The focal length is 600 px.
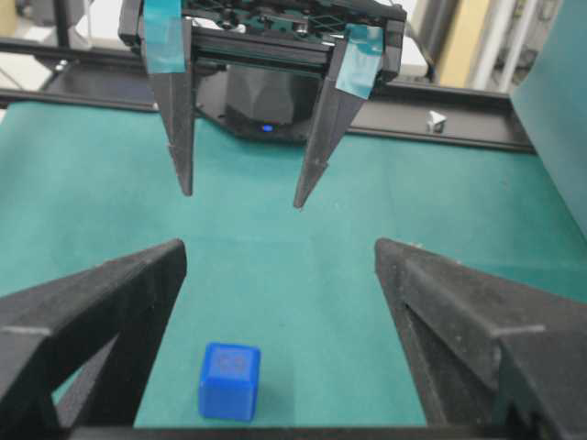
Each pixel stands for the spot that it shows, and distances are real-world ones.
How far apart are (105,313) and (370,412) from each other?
1.093 feet

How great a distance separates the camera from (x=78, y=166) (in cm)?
60.7

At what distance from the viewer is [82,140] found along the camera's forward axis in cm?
64.8

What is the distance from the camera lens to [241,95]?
663mm

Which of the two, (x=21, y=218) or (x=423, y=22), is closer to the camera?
(x=21, y=218)

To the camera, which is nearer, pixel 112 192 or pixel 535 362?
pixel 535 362

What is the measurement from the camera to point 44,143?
0.637m

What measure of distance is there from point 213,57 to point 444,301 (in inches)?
7.76

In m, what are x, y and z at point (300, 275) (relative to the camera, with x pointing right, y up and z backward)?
(0.011, -0.040, -0.510)

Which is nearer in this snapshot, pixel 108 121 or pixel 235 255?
pixel 235 255

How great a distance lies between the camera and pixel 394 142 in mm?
719

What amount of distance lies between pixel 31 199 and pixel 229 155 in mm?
208

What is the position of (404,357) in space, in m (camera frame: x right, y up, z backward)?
(0.087, -0.096, -0.447)

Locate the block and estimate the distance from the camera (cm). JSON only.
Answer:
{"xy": [229, 381], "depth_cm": 37.4}

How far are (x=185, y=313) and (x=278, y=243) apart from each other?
4.70 inches

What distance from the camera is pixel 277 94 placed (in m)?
0.649

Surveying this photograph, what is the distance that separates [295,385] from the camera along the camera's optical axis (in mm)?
417

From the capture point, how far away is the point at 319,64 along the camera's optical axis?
275mm
